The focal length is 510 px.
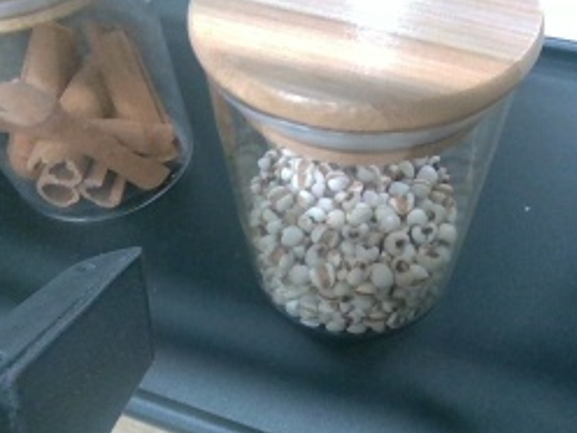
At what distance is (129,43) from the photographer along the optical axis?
14.1 centimetres

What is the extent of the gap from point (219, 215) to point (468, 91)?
11.1 centimetres

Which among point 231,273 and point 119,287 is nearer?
point 119,287

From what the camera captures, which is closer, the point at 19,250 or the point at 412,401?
the point at 412,401

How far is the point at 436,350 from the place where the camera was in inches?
5.48

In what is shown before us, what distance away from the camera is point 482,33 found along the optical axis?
0.084 metres

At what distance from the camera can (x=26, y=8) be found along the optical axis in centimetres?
11.7

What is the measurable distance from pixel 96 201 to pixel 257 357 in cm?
7.4

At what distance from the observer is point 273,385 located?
0.449ft

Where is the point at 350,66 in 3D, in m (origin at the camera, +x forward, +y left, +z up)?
(0.081, -0.010, 0.024)

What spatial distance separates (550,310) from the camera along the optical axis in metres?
0.143

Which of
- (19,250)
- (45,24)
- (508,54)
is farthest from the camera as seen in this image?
(19,250)

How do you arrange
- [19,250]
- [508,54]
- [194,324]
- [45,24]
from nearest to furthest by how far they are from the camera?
[508,54], [45,24], [194,324], [19,250]

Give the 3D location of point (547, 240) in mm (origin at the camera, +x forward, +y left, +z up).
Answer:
(158, -85, -8)

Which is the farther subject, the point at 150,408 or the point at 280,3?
the point at 150,408

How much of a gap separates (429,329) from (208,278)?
2.71 inches

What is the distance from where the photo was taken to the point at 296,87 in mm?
79

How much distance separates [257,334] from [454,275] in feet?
0.206

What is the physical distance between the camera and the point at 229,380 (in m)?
0.139

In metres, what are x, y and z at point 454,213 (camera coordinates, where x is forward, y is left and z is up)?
(0.108, -0.037, 0.001)

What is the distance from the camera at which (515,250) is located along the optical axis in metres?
0.157

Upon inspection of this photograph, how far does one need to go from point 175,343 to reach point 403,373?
0.213 feet

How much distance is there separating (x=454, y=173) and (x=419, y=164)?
0.037ft
